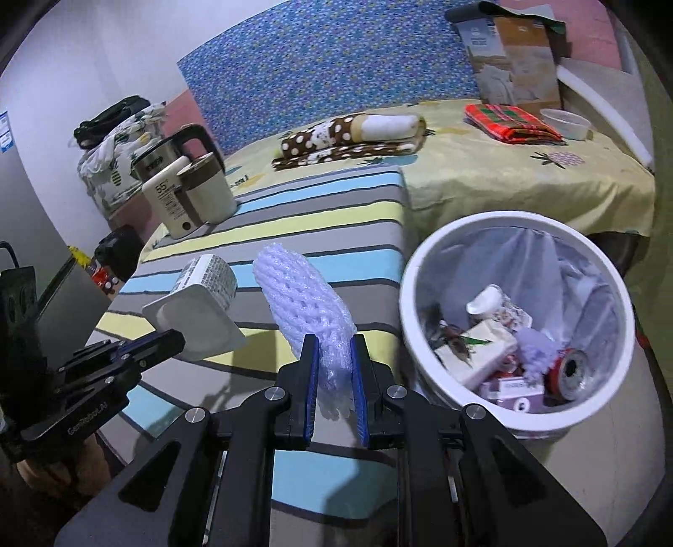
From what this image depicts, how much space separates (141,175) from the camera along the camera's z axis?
1.402 feet

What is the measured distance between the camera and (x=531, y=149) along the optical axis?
498mm

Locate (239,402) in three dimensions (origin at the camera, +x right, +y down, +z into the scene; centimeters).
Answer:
(-7.6, 10.5, 19.4)

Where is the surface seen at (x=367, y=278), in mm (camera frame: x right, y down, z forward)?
(38, 0, 254)

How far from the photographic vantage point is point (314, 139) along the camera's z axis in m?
0.761

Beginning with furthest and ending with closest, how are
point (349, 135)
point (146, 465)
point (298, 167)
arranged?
point (298, 167) > point (349, 135) > point (146, 465)

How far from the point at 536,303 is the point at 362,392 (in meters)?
0.310

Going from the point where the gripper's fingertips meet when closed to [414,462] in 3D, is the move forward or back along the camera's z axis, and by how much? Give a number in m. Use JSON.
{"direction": "back", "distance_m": 0.080}

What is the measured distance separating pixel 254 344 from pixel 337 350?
146mm

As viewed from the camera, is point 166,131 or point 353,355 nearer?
point 353,355

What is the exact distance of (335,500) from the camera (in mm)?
120

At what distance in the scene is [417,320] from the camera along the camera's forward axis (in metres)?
0.194

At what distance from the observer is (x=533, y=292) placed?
254mm

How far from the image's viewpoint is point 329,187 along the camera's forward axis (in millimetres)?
439

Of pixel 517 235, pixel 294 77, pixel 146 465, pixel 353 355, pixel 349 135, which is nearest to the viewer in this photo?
pixel 146 465

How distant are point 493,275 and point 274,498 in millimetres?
322

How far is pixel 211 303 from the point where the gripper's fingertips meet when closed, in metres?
0.082

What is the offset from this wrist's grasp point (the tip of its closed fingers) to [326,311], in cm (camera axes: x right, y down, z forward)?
(-0.2, -2.0, 0.0)

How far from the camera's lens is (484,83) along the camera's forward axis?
0.834 metres

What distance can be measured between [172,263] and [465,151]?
75.9 cm

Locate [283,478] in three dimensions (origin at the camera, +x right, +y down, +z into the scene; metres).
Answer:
(-0.032, 0.139, 0.139)

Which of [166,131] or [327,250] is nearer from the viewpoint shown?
[327,250]

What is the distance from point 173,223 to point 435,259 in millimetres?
533

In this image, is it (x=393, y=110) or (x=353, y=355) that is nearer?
(x=353, y=355)

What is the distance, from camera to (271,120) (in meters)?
1.334

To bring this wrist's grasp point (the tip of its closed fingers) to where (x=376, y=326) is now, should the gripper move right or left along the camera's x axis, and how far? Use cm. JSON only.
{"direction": "right", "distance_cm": 3.8}

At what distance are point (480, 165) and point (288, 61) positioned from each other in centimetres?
124.0
